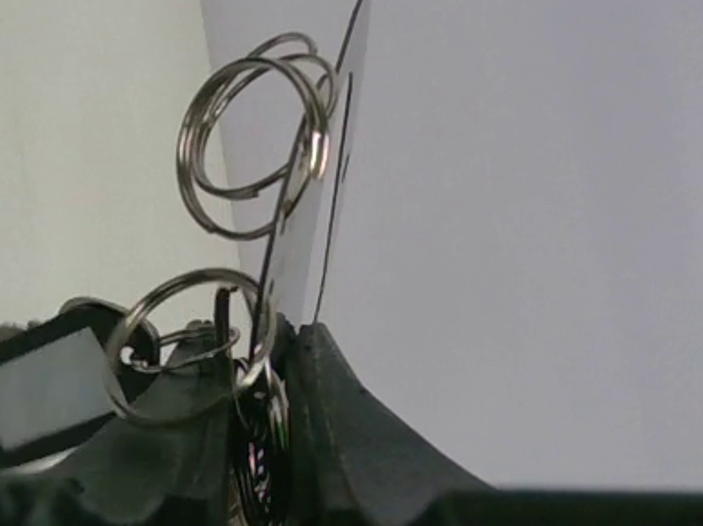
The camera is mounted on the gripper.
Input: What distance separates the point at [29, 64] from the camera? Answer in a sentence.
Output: From where the picture was taken, the point at [29, 64] is about 59 centimeters away.
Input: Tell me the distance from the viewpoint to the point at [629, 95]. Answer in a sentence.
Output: In this image, the depth of the point at [629, 95] is roughly 63 centimeters.
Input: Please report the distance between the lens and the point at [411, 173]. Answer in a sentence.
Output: From the viewpoint of this photo, the point at [411, 173] is 71 centimeters away.
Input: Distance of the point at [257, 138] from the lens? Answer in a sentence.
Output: The z-distance from the camera to the point at [257, 138] is 78 centimeters.
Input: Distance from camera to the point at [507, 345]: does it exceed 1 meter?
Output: No
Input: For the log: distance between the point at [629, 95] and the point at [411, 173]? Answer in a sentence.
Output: Taking depth into account, the point at [629, 95] and the point at [411, 173] are 19 centimeters apart.
